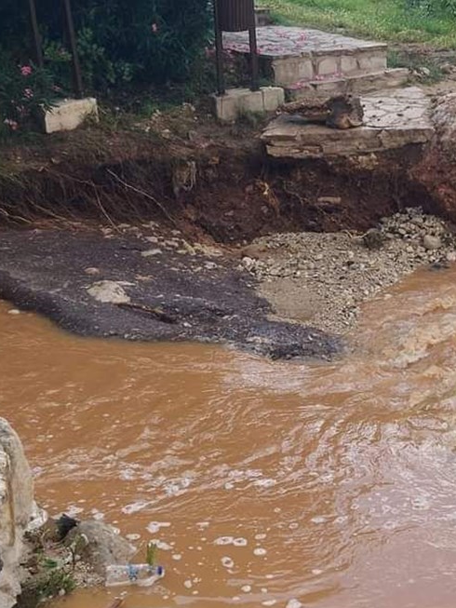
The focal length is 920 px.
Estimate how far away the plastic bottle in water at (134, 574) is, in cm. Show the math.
Edges: (105, 575), (164, 574)
True span ≈ 28.4 cm
Apparent span = √((164 - 105)² + (575 - 574)²) = 59 px
Distance = focal length × true span / apparent span = 920 × 28.4 / 59 = 442.8 cm
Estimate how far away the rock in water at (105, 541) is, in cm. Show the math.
Edges: (78, 521), (125, 564)
True span ≈ 32.0 cm
Apparent span = √((125 - 78)² + (564 - 521)²) = 64 px
Distance = focal length × true span / apparent span = 920 × 32.0 / 64 = 460.0 cm
